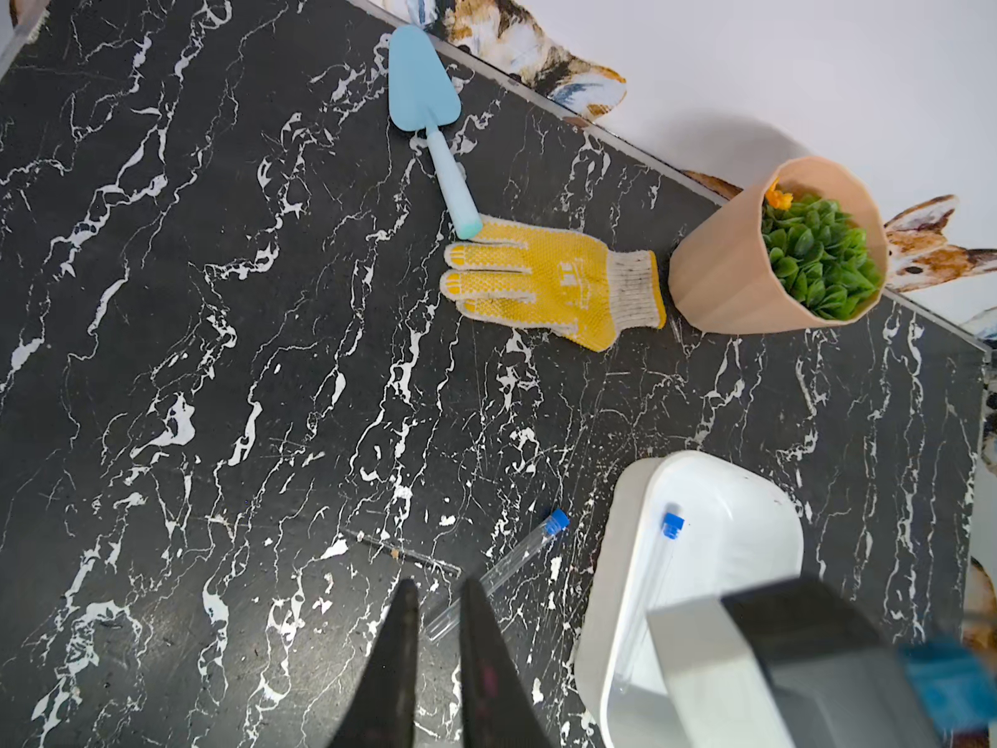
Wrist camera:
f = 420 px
Based on the photo, the length of the yellow glove at (536, 276) is estimated at 24 centimetres.
From where the picture was taken, the light-blue trowel at (424, 100) is about 40 centimetres away.
The true width of the yellow glove at (536, 276) is 10 centimetres.
The potted plant at (793, 276) appears at a camera distance of 34 centimetres.
The yellow glove at (536, 276) lies at roughly 41 centimetres from the camera.
